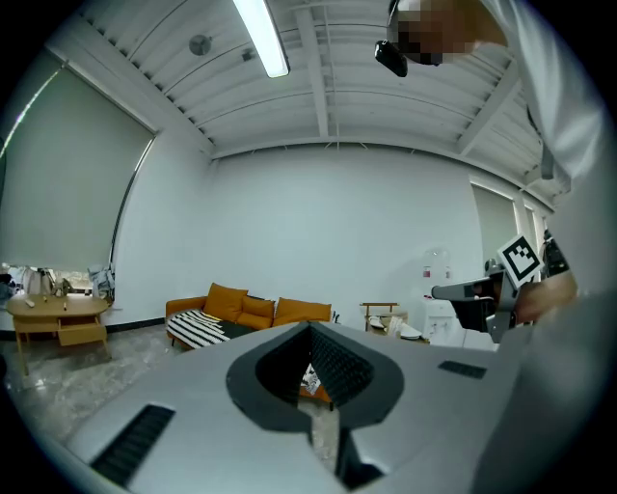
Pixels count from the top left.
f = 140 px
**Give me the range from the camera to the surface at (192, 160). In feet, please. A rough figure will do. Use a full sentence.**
The surface at (192, 160) is at a depth of 6 feet.

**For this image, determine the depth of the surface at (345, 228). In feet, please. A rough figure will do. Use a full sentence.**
Seen from the camera, the surface at (345, 228) lies at a depth of 5 feet.

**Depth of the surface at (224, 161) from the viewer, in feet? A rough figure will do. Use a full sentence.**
Measured from the camera, the surface at (224, 161) is 7 feet away.

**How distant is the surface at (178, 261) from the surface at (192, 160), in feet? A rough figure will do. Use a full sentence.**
The 3D distance between the surface at (192, 160) and the surface at (178, 261) comes to 5 feet.

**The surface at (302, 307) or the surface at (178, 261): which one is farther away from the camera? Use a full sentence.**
Depth comparison of the surface at (302, 307) and the surface at (178, 261): the farther is the surface at (178, 261).

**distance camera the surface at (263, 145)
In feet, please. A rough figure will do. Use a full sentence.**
The photo places the surface at (263, 145) at a depth of 6 feet.

